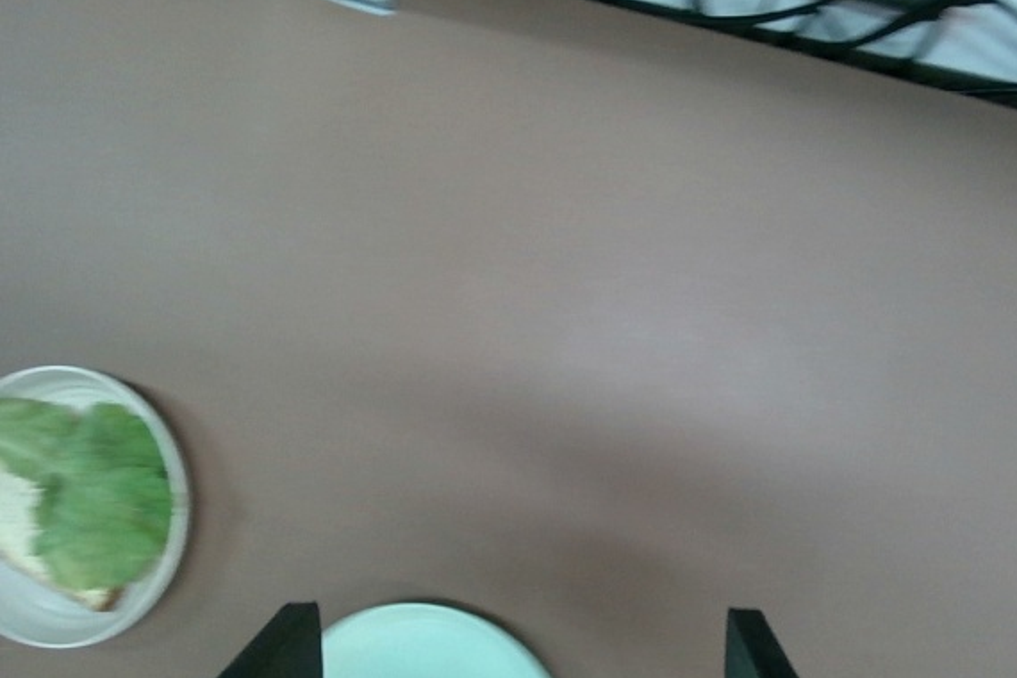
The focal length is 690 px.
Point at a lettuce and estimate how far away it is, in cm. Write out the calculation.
Location: (93, 461)
Endpoints: (86, 411), (86, 589)
Apparent size = 589 - 411 = 178 px
Actual size ≈ 12.9 cm
Distance from the camera = focal length · actual size / apparent size = 690 · 12.9 / 178 = 50.0 cm
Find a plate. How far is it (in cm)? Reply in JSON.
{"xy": [38, 616], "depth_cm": 49.7}
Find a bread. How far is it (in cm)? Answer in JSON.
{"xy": [18, 495], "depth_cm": 50.6}
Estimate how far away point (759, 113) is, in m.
0.44
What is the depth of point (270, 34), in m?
0.50
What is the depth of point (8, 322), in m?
0.53
